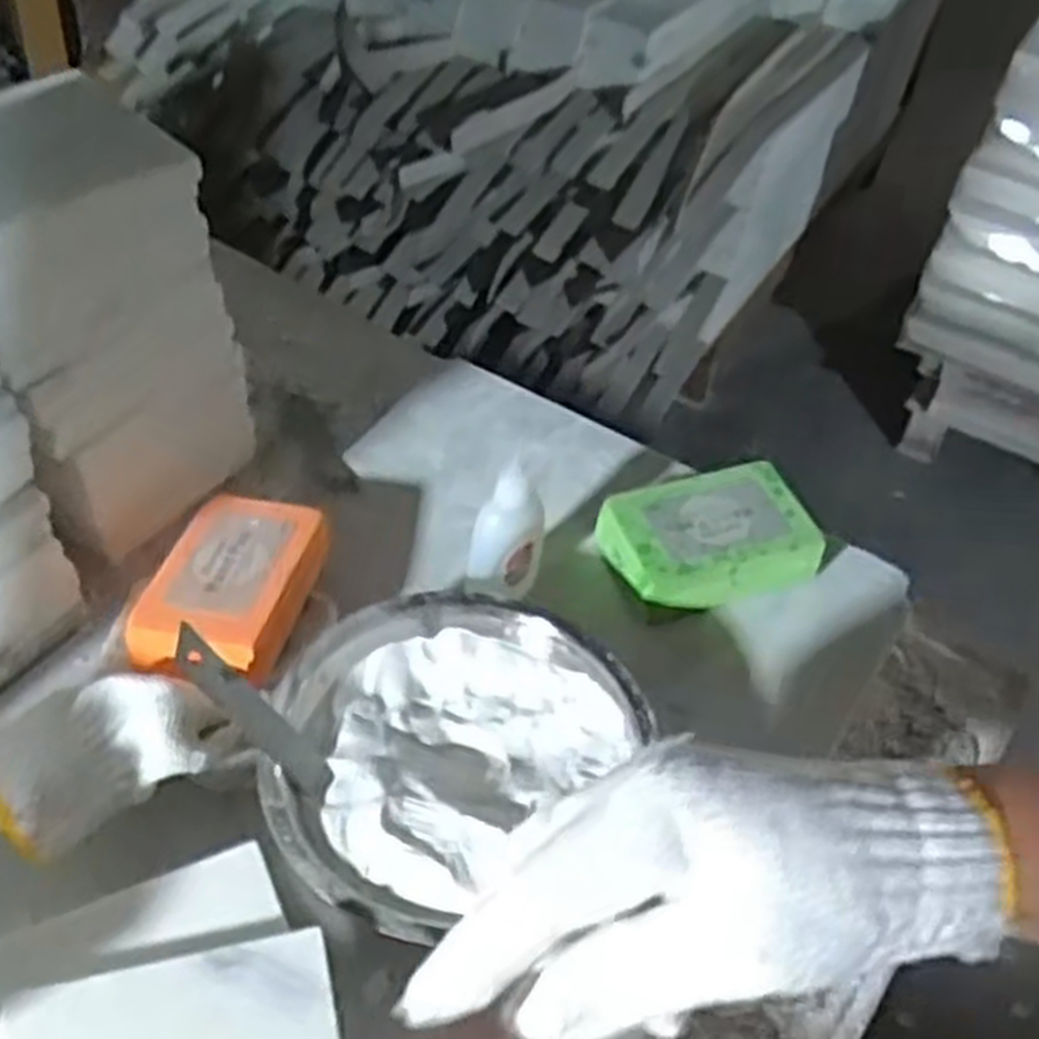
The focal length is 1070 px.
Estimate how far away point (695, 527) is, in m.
0.514
